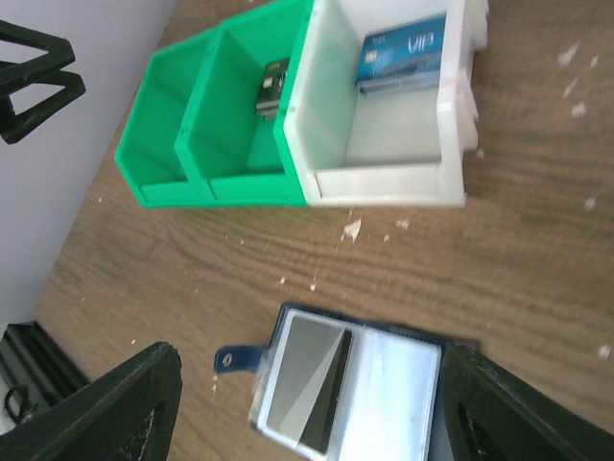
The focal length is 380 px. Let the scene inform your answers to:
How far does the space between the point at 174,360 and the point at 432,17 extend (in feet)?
1.07

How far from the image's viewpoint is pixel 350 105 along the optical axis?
0.34 metres

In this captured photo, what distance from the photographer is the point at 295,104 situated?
0.28m

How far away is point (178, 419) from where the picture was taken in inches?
13.78

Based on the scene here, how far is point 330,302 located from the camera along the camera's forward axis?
0.987 ft

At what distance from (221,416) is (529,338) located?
0.824ft

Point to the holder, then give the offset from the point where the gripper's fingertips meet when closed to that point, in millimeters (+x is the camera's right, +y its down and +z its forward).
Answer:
(384, 394), offset (50, 72, 148)

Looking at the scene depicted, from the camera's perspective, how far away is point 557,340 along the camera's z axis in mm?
212

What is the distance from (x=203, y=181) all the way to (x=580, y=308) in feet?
1.00

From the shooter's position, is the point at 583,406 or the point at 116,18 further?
the point at 116,18

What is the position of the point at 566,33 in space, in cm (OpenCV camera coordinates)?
(18.6, -14.0, 26.4)

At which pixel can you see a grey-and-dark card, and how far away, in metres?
[309,381], 0.275 metres

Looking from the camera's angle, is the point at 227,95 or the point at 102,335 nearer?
the point at 227,95

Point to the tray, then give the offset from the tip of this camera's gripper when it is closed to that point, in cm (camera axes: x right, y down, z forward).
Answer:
(221, 187), offset (-8.0, -7.4, 25.6)

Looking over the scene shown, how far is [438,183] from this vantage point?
23.7 cm

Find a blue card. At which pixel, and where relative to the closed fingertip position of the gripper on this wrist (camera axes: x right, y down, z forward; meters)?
(403,53), offset (0.080, -0.182, 0.215)

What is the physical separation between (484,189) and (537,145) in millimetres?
44

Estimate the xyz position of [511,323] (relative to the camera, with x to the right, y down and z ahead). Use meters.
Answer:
(0.127, 0.057, 0.227)

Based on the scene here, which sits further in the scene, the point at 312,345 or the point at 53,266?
the point at 53,266

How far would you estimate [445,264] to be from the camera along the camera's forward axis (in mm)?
260

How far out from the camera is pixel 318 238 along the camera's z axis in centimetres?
32.7
